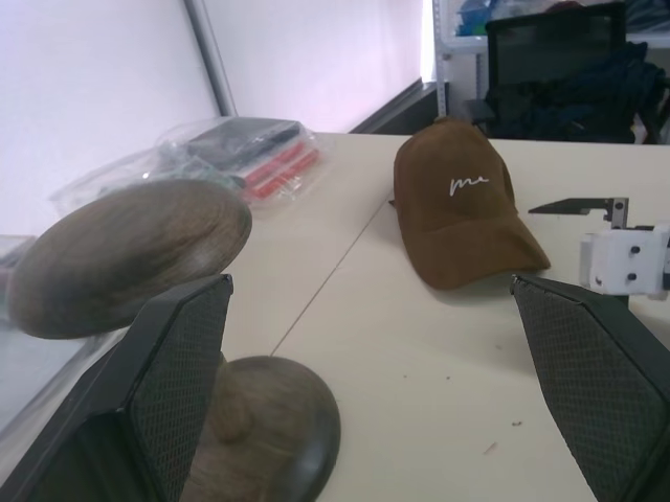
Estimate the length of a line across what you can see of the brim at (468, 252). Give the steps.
Real size ~ 12.8 cm
Edges: (410, 258), (539, 246)
Apparent size = sqrt((539 - 410)**2 + (258 - 246)**2) = 130 px
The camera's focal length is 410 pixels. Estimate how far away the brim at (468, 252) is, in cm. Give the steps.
Distance from the camera = focal length * real size / apparent size = 410 * 12.8 / 130 = 40.4 cm
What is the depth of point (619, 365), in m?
0.065
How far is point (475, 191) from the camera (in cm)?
42.6
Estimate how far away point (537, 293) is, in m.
0.091
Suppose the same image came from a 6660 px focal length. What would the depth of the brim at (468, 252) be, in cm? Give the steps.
Distance from the camera = focal length * real size / apparent size = 6660 * 12.8 / 130 = 655.8 cm
